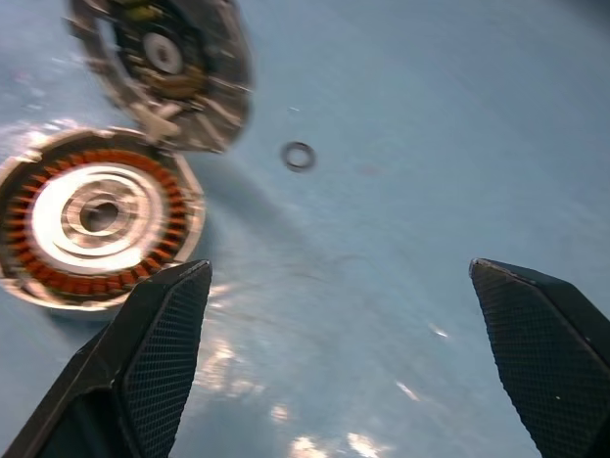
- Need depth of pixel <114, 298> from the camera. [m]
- 0.174m
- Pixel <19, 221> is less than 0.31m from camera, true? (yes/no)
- yes
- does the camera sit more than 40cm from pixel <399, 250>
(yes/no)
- no
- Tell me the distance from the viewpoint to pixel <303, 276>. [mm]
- 230mm
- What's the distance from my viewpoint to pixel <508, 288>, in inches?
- 3.4in
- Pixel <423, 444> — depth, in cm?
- 19.9cm
